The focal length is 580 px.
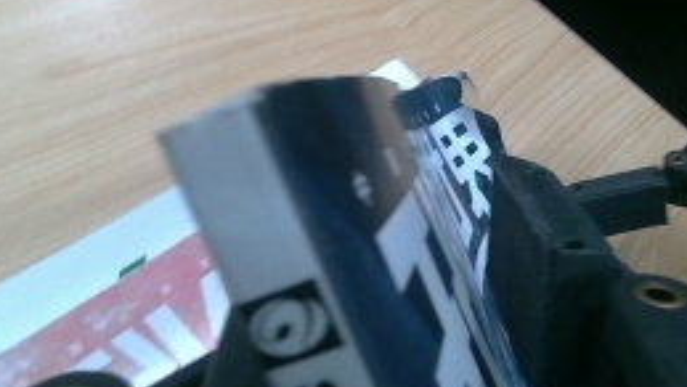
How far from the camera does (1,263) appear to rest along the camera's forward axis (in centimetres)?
18.0

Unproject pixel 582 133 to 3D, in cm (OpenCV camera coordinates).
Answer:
(13.0, -3.3, 30.5)

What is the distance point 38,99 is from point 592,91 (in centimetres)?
28.4

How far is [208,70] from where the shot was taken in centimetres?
24.8

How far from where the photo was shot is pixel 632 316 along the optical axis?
0.07 m

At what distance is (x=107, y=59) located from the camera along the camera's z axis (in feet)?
0.77

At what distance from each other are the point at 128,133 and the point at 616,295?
191 mm

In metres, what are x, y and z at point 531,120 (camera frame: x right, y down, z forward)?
(0.100, -0.039, 0.297)

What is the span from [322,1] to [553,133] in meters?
0.14

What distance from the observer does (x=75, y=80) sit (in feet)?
0.74

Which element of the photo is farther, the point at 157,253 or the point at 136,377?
the point at 157,253

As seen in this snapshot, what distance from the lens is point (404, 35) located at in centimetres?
30.3

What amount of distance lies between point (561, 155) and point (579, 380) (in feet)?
0.76

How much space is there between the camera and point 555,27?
1.167 feet

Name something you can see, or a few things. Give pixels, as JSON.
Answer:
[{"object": "dark magazine", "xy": [346, 279]}]

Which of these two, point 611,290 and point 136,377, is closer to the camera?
point 611,290

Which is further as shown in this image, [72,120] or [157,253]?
[72,120]

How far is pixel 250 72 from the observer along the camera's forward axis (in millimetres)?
255
